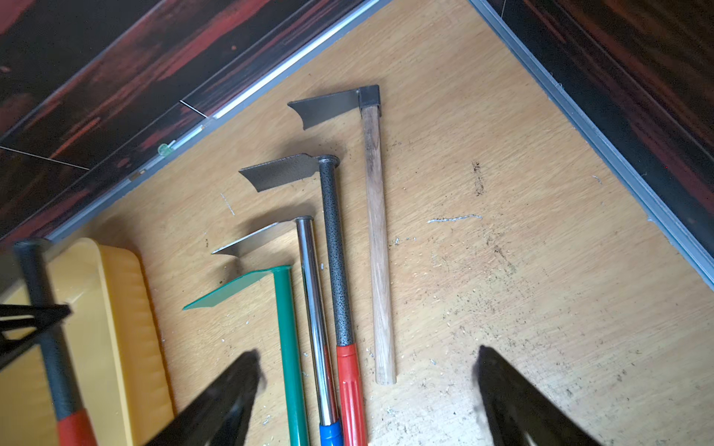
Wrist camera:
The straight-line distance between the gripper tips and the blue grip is 26.8 centimetres.
